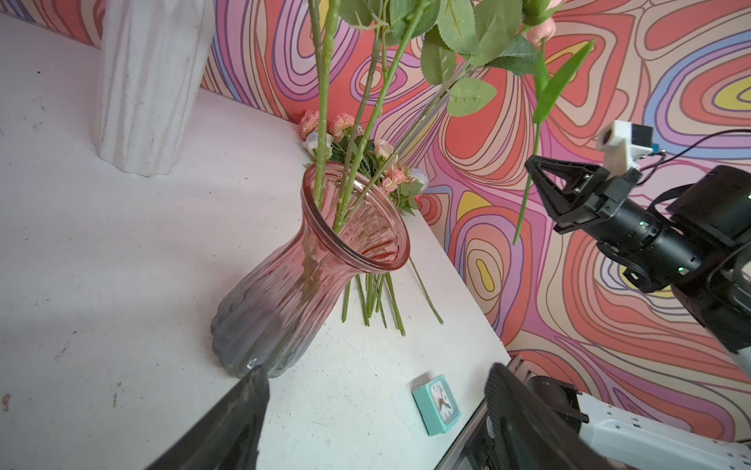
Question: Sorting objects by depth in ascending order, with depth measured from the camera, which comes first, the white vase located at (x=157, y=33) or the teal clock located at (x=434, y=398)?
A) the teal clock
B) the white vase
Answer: B)

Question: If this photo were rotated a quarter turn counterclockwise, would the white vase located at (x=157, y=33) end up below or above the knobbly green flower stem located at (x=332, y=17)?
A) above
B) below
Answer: B)

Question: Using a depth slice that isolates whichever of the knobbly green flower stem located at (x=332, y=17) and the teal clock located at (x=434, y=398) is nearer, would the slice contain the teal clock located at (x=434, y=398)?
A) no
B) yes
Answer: A)

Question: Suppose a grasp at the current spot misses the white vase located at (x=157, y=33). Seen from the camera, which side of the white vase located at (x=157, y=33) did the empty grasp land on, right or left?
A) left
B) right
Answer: B)

